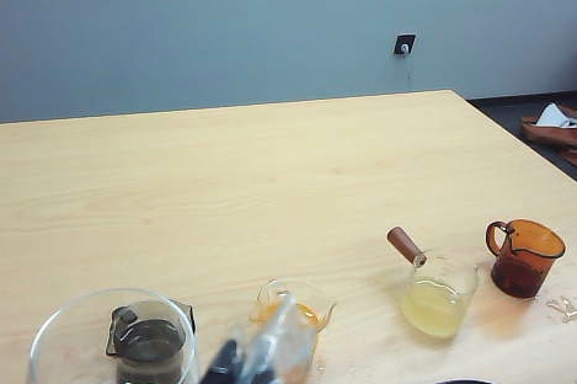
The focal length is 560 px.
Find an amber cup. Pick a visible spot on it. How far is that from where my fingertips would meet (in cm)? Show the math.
Where the fingertips would meet: at (242, 363), depth ≈ 9.5 cm
Amber cup: at (523, 259), depth ≈ 56.0 cm
Ahead = object depth − fingertip depth = 56.0 − 9.5 = 46.5 cm
Right of the fingertips ≈ 23.5 cm
Down from the fingertips ≈ 8.2 cm
Distance = √(ahead² + right² + down²) = √(46.5² + 23.5² + 8.2²) = 52.7 cm
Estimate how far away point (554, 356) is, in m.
0.523
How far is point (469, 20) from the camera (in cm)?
253.4
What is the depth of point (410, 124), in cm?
88.8
